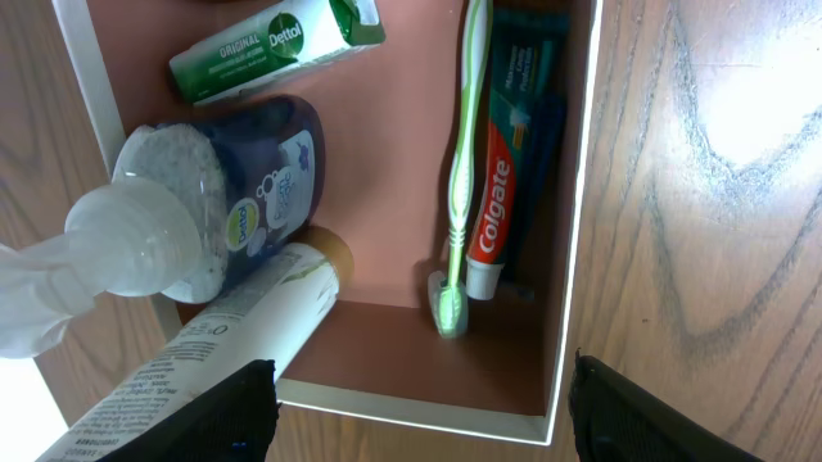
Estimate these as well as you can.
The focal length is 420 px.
Prompt: Does the end effector need a leftward or rightward shift to align with the bottle at (x=203, y=204)? Use a full sentence.
Response: Measured against the claw, the bottle at (x=203, y=204) lies left.

Prompt: Is the frosted cap at (x=483, y=273) rightward of where the gripper currently is?
Response: yep

Prompt: The green packet left of the gripper?
Response: yep

Prompt: Relative to my gripper, is the Pantene tube at (x=258, y=322) on the left or the right? Use a full sentence.
Response: Compared with the jaws, the Pantene tube at (x=258, y=322) is off to the left.

Prompt: Along the approach vector, what's the offset from the TCP to the green packet? I need it in m. Use a full sentence.
Response: Moving straight along its axis, the tool tip reaches the level of the green packet after 0.113 m.

Prompt: Where does the bottle at (x=203, y=204) lie vertically with respect to the gripper's line of approach, according to the wrist camera? I need it in m. Use a full sentence.
Response: In the gripper frame, the vertical correction needed to align with the bottle at (x=203, y=204) is 0.012 m up.

